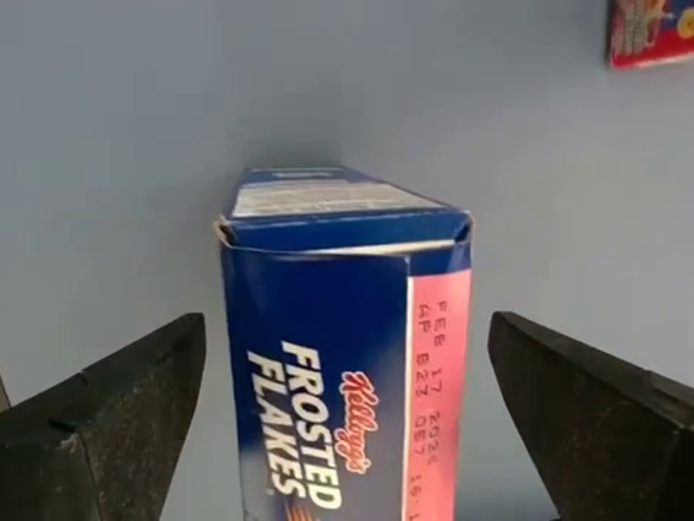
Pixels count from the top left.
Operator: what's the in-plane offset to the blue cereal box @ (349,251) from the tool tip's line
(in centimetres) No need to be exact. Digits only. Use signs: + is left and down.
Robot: [0, -3]
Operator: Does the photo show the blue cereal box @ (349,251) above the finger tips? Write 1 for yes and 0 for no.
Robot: 1
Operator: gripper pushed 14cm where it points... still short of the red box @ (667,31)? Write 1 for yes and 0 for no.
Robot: 0
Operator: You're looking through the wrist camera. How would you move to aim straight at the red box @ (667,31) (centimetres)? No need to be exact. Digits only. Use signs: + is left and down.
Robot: [-11, -7]
